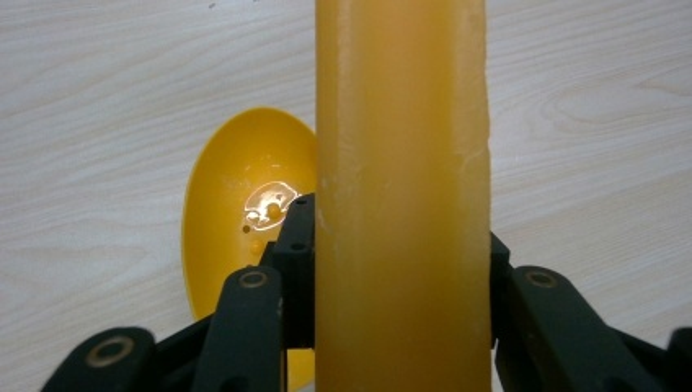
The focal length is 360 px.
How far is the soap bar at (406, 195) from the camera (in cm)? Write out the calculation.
Real span ~ 3.3 cm
Edge pixels: (317, 195), (488, 195)
Span in the image = 488 - 317 = 171 px
Depth = focal length * real span / span in the image = 360 * 3.3 / 171 = 6.9 cm
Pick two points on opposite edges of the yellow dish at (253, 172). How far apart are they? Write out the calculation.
Real span ~ 8.4 cm
Edge pixels: (183, 266), (297, 119)
Span in the image = sqrt((297 - 183)**2 + (266 - 119)**2) = 186 px
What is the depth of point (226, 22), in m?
0.242
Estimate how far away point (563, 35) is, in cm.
27.1
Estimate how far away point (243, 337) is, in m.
0.057
